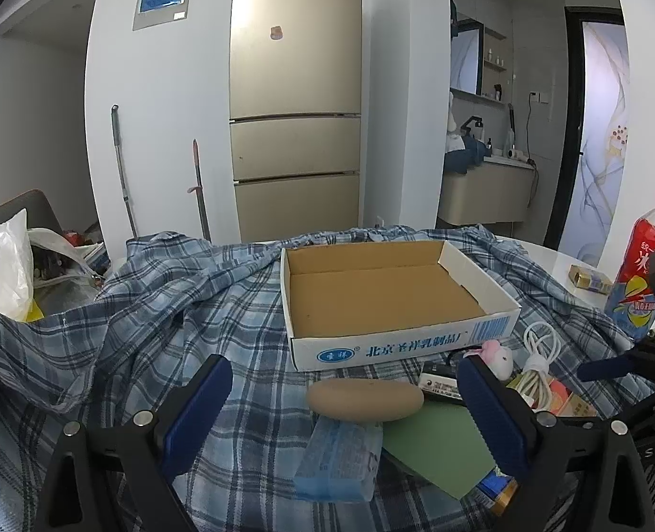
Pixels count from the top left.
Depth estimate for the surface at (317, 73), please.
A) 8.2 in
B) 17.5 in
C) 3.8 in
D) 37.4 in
D) 37.4 in
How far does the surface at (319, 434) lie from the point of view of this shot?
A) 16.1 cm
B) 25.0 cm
A) 16.1 cm
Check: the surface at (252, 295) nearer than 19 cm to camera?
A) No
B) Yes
A) No
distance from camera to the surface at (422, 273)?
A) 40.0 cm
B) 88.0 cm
A) 40.0 cm
